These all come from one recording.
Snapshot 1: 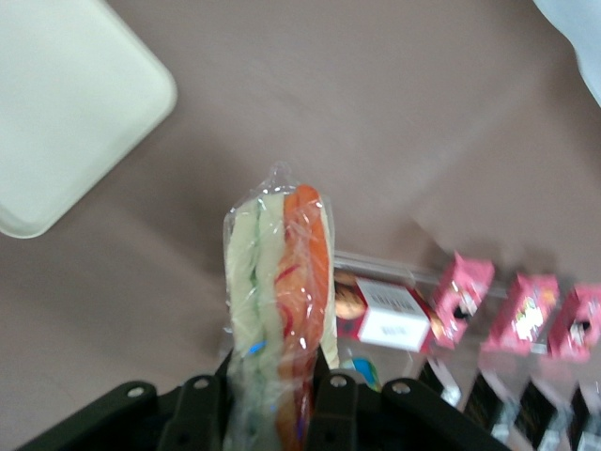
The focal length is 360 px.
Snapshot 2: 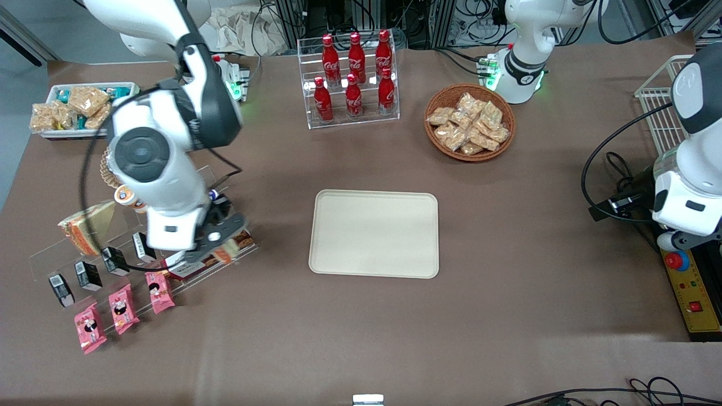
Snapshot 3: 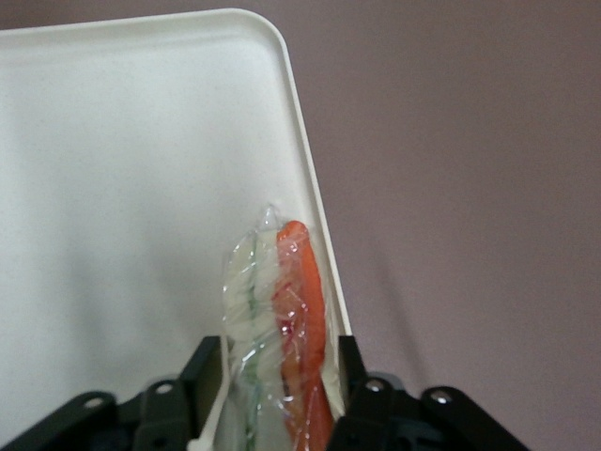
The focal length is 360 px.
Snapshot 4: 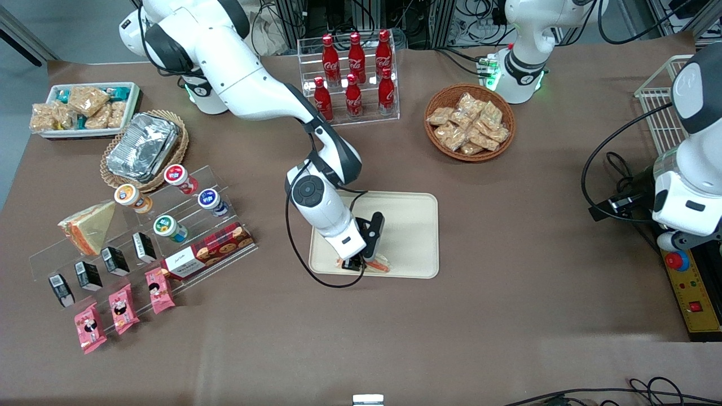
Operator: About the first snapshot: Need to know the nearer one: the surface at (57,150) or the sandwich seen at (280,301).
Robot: sandwich seen at (280,301)
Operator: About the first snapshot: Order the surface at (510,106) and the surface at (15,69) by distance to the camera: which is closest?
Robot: surface at (15,69)
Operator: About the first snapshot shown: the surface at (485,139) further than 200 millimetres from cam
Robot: Yes
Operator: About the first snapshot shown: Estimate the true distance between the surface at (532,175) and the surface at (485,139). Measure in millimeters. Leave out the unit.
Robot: 92
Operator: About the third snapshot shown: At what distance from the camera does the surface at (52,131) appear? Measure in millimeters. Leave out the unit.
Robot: 217
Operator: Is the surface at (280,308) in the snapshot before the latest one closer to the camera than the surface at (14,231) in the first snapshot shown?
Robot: Yes
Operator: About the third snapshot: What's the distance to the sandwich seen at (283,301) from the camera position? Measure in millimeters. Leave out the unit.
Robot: 180
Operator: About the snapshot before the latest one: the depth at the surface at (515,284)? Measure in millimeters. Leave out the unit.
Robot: 229
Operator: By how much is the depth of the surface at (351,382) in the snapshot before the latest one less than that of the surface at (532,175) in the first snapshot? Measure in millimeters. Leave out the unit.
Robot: 384
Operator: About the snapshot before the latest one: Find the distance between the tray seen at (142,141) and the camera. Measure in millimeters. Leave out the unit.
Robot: 222
